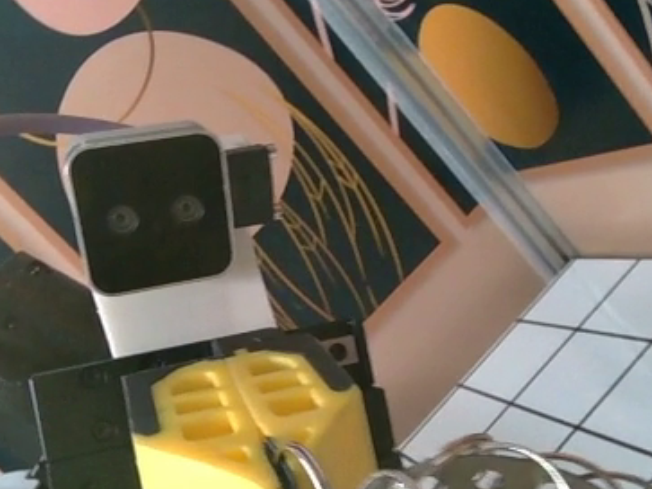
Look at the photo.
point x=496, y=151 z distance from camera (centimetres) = 83.8
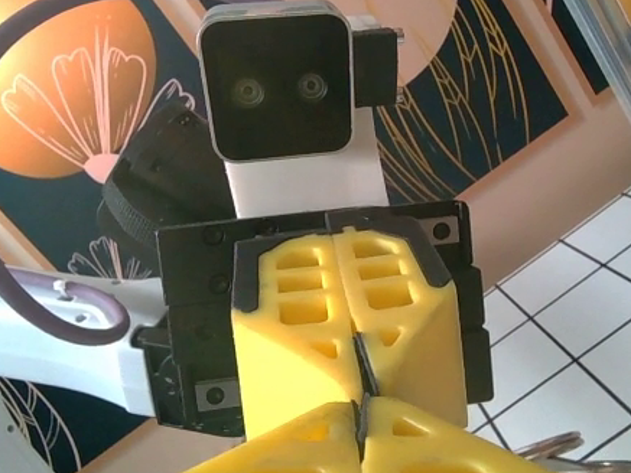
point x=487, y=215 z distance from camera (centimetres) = 76.5
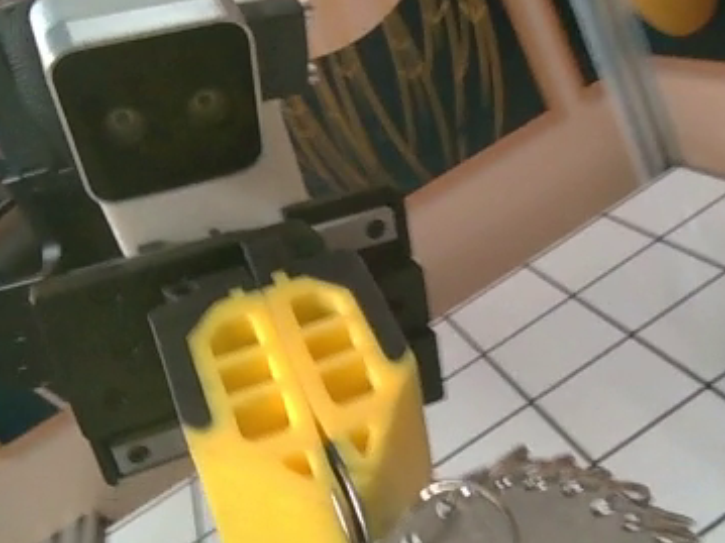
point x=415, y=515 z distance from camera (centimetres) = 16.2
